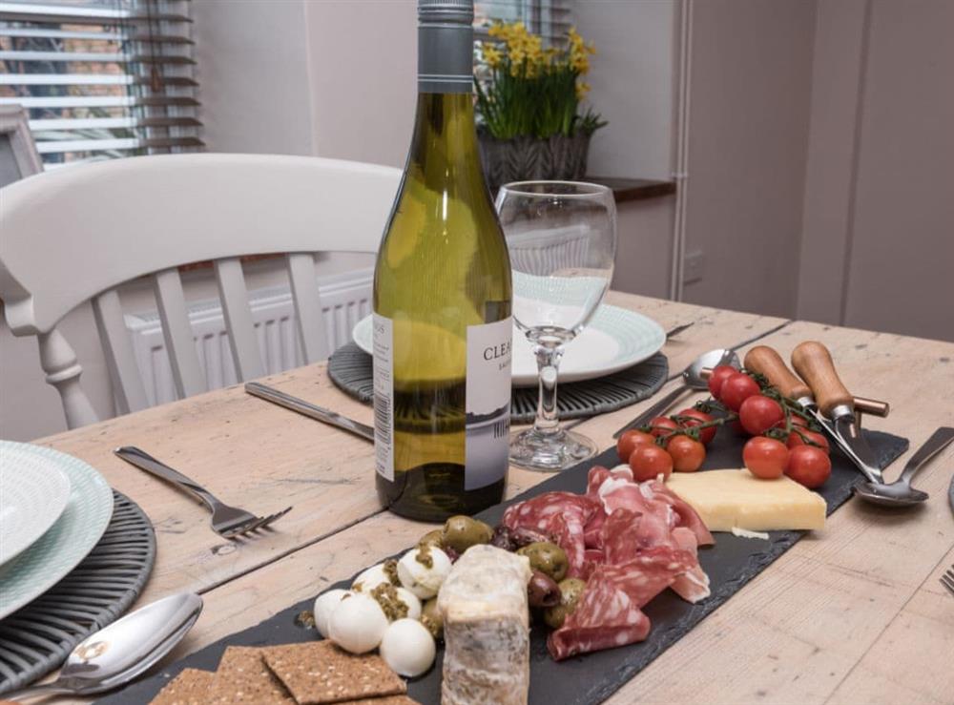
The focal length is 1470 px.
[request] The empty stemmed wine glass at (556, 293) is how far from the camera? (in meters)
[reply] 0.991 m
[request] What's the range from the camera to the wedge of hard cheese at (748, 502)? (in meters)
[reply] 0.914 m
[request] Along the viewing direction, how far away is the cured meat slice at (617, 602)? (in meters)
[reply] 0.797 m
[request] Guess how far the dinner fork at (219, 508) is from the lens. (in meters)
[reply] 0.952 m
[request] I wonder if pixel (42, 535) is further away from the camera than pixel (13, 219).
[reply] no
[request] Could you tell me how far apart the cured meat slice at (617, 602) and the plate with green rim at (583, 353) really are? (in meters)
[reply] 0.482 m
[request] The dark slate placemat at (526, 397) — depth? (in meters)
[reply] 1.172 m
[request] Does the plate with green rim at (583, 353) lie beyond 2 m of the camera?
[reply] no
